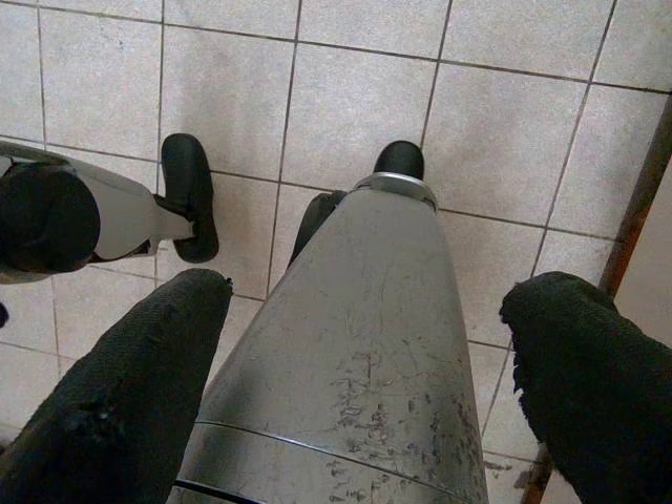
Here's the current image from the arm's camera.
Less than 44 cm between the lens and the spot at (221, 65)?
No

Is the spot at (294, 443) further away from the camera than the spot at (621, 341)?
Yes

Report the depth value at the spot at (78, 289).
71.6 cm

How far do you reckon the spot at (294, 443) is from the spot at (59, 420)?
5.1 cm

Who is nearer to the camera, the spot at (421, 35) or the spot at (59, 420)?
The spot at (59, 420)

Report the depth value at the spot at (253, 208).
62.3 cm

